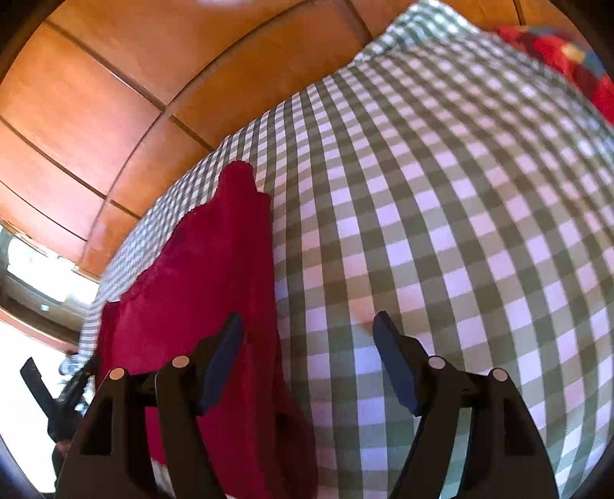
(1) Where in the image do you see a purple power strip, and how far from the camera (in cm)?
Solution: not visible
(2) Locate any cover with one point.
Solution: (441, 230)
